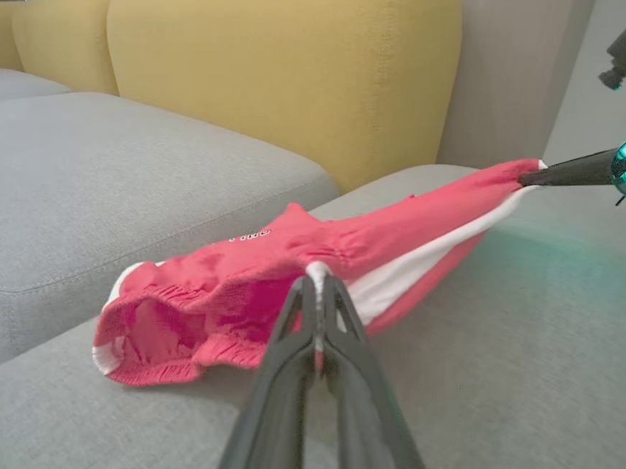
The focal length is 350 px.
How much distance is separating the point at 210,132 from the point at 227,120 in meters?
0.142

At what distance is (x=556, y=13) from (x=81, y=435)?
0.919 metres

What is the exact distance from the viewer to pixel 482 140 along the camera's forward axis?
824 mm

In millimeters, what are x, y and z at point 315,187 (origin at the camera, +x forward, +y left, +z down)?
(637, -4, -83)

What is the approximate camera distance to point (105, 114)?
864 mm

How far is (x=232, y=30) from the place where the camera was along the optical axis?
802 millimetres

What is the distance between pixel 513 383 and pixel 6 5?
2.751 metres

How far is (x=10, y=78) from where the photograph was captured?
4.851 feet

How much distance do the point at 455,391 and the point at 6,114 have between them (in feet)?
3.664

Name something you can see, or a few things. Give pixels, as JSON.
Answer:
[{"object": "elastic waistband", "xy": [164, 345]}]

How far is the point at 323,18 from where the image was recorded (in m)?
0.642

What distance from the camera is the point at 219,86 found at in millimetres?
894

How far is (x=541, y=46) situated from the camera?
0.697m

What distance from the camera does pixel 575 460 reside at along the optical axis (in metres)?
0.165

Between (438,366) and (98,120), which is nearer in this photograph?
(438,366)

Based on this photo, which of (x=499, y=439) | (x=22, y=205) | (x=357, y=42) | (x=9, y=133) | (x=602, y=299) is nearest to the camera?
(x=499, y=439)

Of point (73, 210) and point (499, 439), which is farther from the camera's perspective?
point (73, 210)

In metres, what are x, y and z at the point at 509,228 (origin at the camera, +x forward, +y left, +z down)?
(0.385, -0.216, -0.007)
